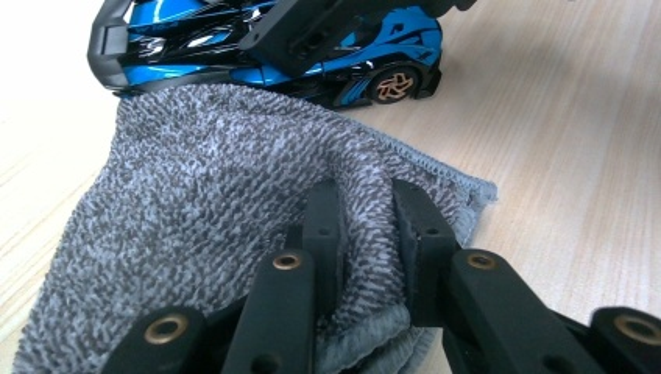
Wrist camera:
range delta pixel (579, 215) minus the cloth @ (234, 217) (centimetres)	5
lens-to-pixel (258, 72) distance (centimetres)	14
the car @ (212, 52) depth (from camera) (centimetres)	14
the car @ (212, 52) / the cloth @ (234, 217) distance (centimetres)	8
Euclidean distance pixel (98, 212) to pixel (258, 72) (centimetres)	8
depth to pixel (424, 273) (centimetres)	7
